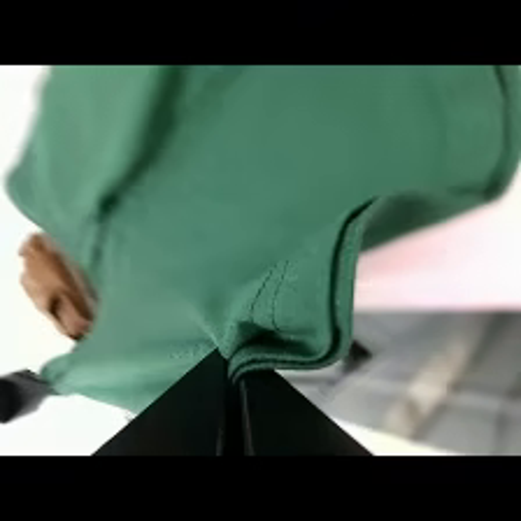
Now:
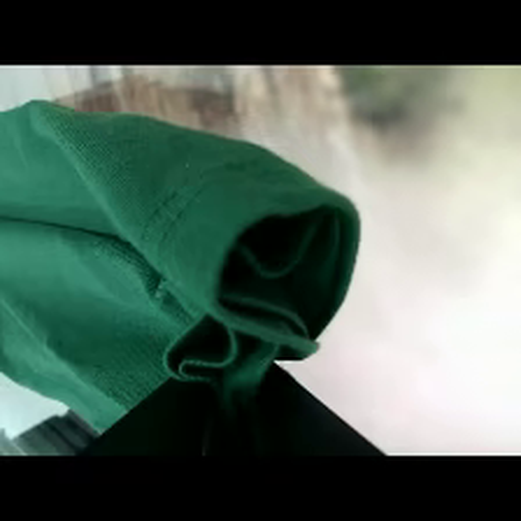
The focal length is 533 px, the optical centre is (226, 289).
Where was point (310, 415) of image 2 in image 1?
on the gripper
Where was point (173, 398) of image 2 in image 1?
on the gripper
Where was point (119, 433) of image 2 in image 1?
on the gripper
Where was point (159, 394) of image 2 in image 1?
on the gripper
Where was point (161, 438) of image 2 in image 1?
on the gripper
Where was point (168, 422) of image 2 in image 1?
on the gripper
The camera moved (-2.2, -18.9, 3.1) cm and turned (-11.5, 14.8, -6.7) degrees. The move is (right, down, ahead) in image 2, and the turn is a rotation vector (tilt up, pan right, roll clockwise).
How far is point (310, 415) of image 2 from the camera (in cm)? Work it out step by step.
Same point in image 1: it moves with the camera, so can't triangulate
Estimated depth ~ 11.7 cm
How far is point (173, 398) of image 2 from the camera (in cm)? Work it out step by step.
Same point in image 1: it moves with the camera, so can't triangulate
Estimated depth ~ 12.4 cm
